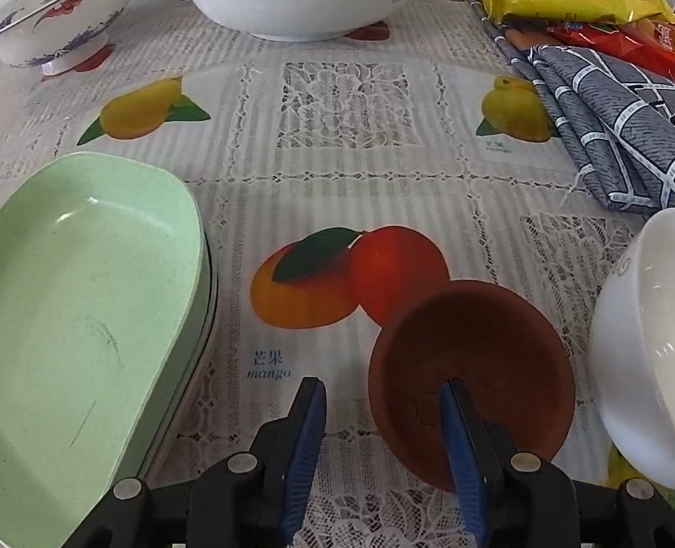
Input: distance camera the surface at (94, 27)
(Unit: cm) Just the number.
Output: 23.2
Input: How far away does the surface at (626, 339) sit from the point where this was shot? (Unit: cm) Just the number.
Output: 9.6
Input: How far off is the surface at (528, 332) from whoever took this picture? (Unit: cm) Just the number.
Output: 12.4
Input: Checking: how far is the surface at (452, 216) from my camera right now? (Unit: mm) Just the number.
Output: 180
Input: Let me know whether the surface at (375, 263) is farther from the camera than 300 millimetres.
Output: no
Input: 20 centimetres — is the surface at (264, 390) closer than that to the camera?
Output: yes
